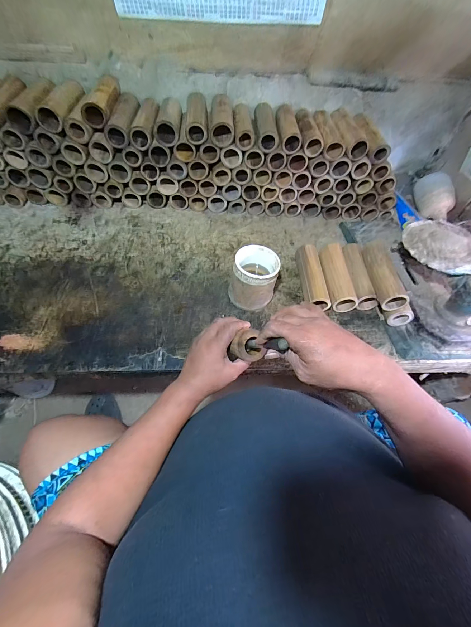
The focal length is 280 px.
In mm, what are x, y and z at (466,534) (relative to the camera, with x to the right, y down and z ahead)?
(193, 184, 236)

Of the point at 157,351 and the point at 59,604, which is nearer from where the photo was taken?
the point at 59,604

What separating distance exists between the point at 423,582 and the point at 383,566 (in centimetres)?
2.4

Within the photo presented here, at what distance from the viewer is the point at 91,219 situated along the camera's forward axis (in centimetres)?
79.9

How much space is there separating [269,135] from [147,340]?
57.4cm

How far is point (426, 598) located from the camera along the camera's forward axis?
18.3cm

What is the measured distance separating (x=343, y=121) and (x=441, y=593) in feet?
3.044

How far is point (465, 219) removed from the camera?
850 mm

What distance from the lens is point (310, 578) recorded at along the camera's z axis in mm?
192

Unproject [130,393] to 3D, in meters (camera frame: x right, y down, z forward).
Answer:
(-0.390, 0.297, 1.055)

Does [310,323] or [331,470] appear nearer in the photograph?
[331,470]

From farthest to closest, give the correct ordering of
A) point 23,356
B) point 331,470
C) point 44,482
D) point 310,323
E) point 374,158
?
point 374,158 → point 23,356 → point 44,482 → point 310,323 → point 331,470

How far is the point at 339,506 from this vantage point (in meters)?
0.246

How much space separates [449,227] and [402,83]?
0.455m

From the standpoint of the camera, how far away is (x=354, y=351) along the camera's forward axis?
1.016 feet

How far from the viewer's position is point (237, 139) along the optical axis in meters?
0.696

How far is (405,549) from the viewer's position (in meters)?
0.213

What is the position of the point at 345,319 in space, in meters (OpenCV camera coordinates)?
(0.264, 0.013, 0.679)

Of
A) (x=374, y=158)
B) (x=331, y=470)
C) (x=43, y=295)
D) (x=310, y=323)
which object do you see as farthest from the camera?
(x=374, y=158)

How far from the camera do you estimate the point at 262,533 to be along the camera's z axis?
0.223 meters

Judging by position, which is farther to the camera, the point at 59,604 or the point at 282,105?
the point at 282,105

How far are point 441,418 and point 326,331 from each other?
147 millimetres

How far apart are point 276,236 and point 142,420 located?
2.048ft
